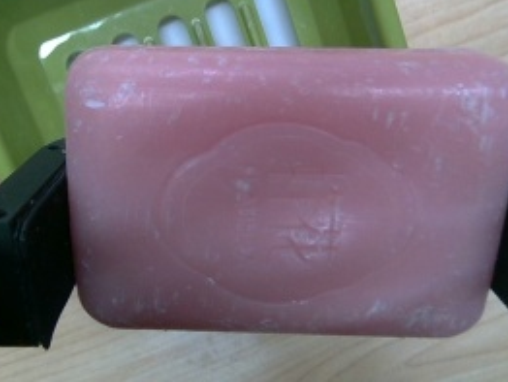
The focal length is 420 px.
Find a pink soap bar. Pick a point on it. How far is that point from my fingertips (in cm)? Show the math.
Where the fingertips would meet: at (265, 173), depth ~ 11.2 cm
Pink soap bar: at (291, 173), depth ~ 6.5 cm
Ahead = object depth - fingertip depth = 6.5 - 11.2 = -4.7 cm
Right of the fingertips ~ 0.0 cm
Down from the fingertips ~ -0.3 cm
Straight-line distance = sqrt(ahead**2 + right**2 + down**2) = sqrt((-4.7)**2 + 0.0**2 + (-0.3)**2) = 4.7 cm
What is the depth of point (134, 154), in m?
0.065
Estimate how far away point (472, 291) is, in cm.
7.1
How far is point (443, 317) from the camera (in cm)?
7.2
